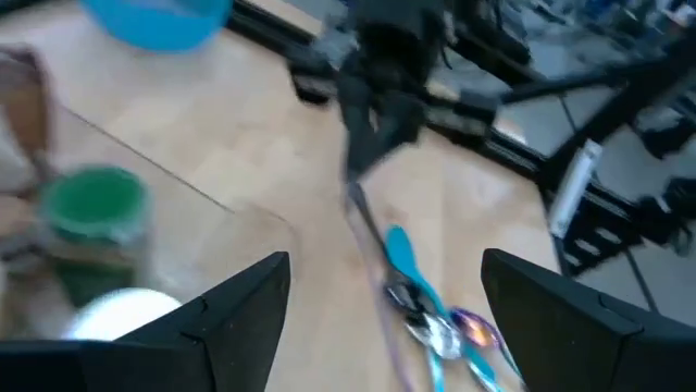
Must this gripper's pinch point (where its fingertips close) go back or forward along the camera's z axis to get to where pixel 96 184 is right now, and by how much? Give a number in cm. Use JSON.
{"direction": "forward", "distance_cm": 6.8}

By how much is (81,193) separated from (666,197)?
2.660 feet

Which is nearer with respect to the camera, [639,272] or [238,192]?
[238,192]

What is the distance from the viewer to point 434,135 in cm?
56.3

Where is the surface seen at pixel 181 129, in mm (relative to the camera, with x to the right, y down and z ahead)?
(-179, -75, 369)

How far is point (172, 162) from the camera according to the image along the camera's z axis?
339 millimetres

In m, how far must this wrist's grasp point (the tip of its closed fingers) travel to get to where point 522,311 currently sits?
0.04

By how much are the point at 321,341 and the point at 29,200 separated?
0.22 meters

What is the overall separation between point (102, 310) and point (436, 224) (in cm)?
35.6

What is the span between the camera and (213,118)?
1.303 ft

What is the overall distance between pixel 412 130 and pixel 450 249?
0.19 metres

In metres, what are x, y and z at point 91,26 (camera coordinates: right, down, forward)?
(-0.305, -0.204, 0.410)

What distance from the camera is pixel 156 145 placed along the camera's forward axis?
34.4 centimetres

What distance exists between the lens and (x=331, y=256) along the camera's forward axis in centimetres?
34.4

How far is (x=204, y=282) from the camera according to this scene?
281 millimetres

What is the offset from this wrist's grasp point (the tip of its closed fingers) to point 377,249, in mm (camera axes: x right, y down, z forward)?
(18, 33, 262)

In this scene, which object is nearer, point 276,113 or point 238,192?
point 238,192

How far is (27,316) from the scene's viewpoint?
223 mm

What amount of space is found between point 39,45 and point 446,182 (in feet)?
1.63

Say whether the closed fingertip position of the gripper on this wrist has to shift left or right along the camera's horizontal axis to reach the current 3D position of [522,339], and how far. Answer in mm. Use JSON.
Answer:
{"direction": "right", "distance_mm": 32}

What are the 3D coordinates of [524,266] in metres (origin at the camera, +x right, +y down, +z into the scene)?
(0.045, 0.017, 0.091)

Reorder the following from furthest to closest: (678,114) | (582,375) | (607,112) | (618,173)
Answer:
(678,114) > (618,173) > (607,112) > (582,375)

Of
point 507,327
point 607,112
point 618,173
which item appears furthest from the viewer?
point 618,173

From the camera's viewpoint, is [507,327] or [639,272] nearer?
[507,327]

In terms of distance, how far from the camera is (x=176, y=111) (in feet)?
1.25

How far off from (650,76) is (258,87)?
1.681ft

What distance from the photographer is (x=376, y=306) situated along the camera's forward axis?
0.33 meters
